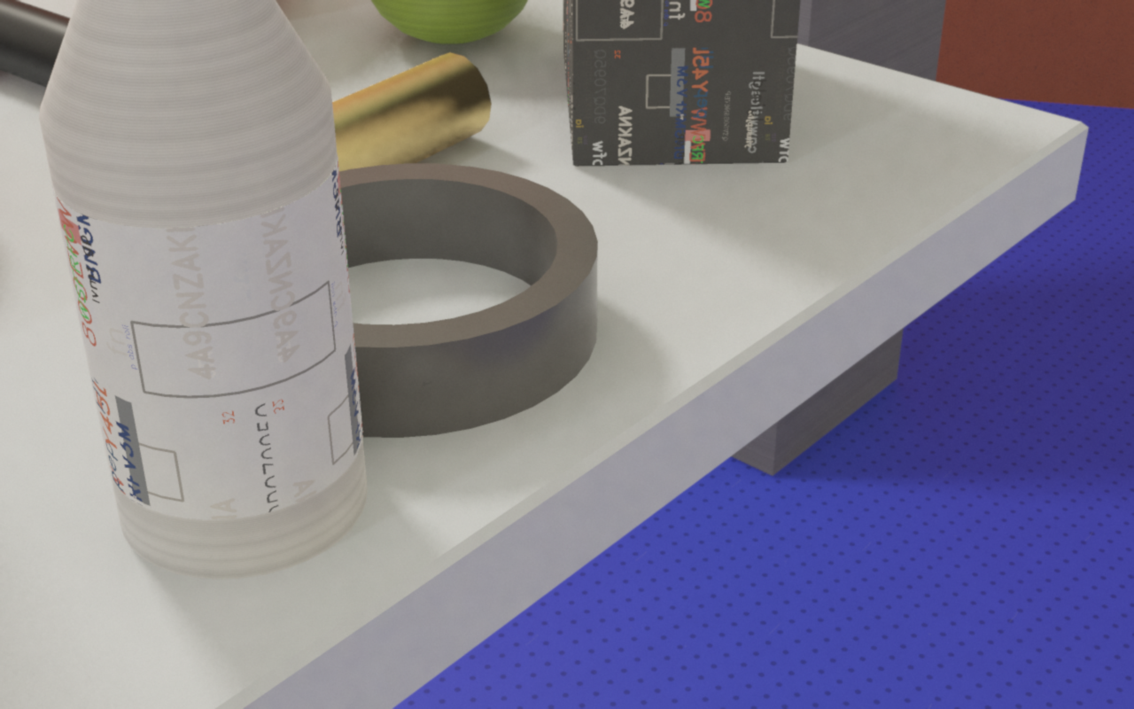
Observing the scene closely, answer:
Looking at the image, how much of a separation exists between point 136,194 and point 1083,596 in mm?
1540

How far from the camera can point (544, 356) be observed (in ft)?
1.16

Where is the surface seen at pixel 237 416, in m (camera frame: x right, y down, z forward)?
(-0.061, 0.011, 0.286)

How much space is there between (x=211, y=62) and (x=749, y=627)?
140.4 cm

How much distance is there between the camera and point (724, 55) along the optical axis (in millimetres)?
451

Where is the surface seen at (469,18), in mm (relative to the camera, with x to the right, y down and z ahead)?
(-34, -118, 535)

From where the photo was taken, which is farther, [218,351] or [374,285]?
[374,285]

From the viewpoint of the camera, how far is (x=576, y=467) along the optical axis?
0.34 meters

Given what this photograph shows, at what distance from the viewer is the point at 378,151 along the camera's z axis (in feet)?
1.46

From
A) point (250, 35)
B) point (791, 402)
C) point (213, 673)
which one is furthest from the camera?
point (791, 402)

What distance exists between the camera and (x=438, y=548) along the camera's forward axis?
313 mm

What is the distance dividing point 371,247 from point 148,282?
0.15 m

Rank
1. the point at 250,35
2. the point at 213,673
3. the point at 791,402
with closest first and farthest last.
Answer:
the point at 250,35, the point at 213,673, the point at 791,402

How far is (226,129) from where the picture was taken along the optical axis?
0.849 feet

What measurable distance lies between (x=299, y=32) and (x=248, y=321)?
31.9 centimetres

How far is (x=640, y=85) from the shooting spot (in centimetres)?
45.6

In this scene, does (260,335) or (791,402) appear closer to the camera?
(260,335)

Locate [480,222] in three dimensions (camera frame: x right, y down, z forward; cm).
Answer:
(-2.3, -3.5, 40.9)

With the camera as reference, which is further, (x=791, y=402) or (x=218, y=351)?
(x=791, y=402)

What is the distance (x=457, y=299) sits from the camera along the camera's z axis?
0.40 meters

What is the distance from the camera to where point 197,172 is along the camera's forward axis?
10.20 inches

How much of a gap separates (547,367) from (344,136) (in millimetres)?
118

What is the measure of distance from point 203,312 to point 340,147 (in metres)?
0.17
